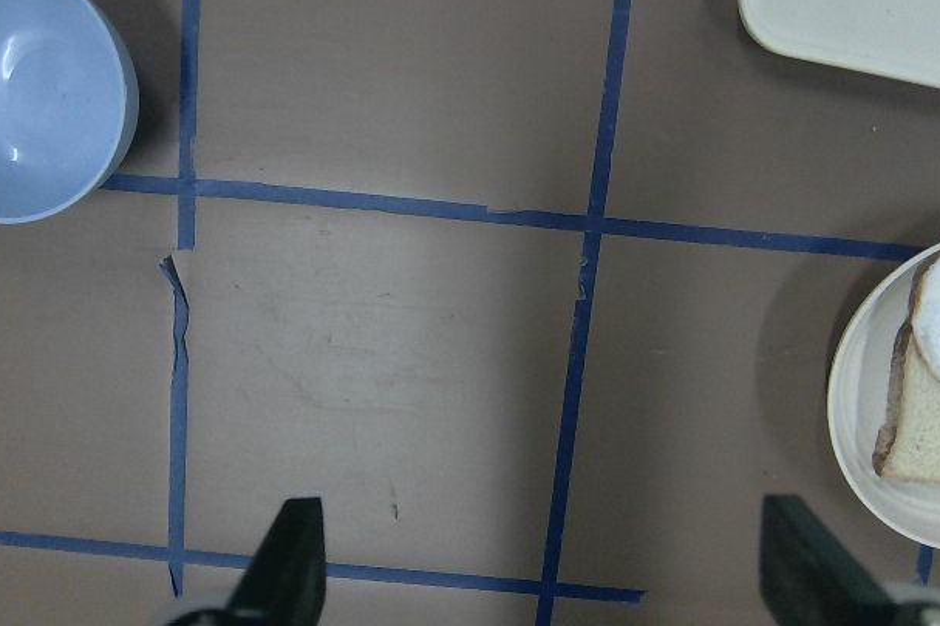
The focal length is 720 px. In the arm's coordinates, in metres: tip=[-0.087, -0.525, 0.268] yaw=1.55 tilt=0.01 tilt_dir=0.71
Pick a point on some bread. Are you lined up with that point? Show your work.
Bread: at (925, 436)
Where the gripper would land: (501, 299)
Offset right in the image ≈ 0.250 m
Offset up in the image ≈ -0.086 m
Image right, in the arm's axes = (cos(yaw), sin(yaw)) = (cos(1.55), sin(1.55)) = (0.021, 1.000)
Image up, in the arm's axes = (-sin(yaw), cos(yaw)) = (-1.000, 0.021)
Move = offset right × image right + offset up × image up = 0.250 × (0.021, 1.000) + (-0.086) × (-1.000, 0.021) = (0.091, 0.248) m
Goal = tip + move = (-0.087, -0.525) + (0.091, 0.248) = (0.004, -0.277) m
Distance to move = √(0.091² + 0.248²) = 0.264 m
Lined up (within 0.02 m)? 0.264 ≥ 0.02, so no
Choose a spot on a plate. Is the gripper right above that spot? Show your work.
Plate: at (931, 513)
Where the gripper would land: (501, 299)
Offset right in the image ≈ 0.263 m
Offset up in the image ≈ -0.140 m
Image right, in the arm's axes = (cos(yaw), sin(yaw)) = (cos(1.55), sin(1.55)) = (0.021, 1.000)
Image up, in the arm's axes = (-sin(yaw), cos(yaw)) = (-1.000, 0.021)
Move = offset right × image right + offset up × image up = 0.263 × (0.021, 1.000) + (-0.140) × (-1.000, 0.021) = (0.146, 0.260) m
Goal = tip + move = (-0.087, -0.525) + (0.146, 0.260) = (0.059, -0.265) m
Distance to move = √(0.146² + 0.260²) = 0.298 m
Lined up (within 0.02 m)? 0.298 ≥ 0.02, so no
